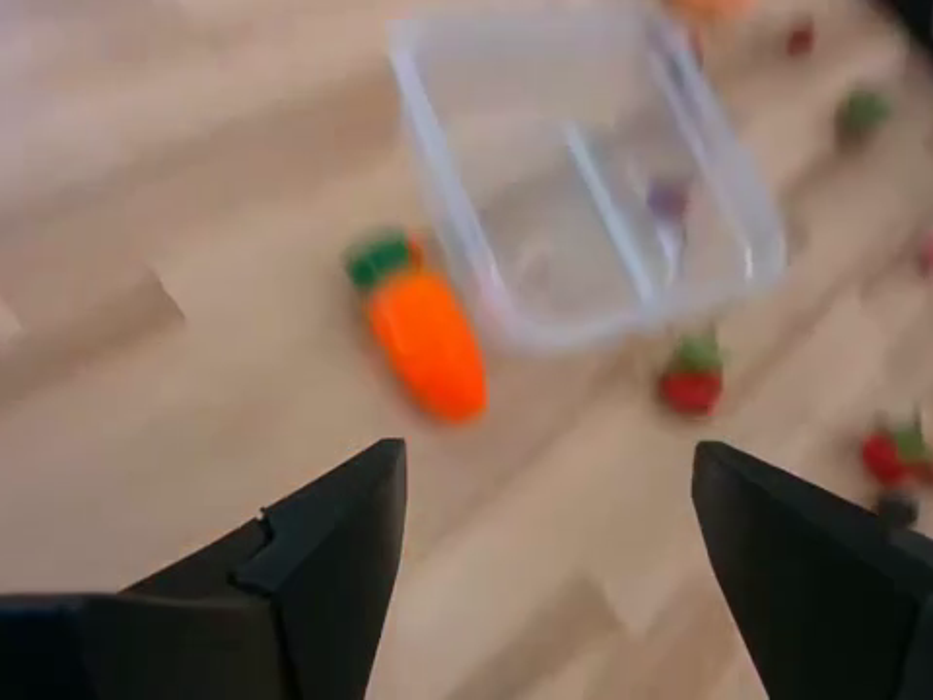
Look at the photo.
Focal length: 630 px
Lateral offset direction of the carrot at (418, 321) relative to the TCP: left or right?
left
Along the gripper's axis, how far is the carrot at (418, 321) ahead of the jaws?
20.4 cm
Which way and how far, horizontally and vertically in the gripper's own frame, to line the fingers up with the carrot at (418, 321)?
left: 4.9 cm / down: 3.4 cm
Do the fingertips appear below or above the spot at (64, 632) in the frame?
above
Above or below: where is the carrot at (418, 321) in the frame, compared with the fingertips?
above
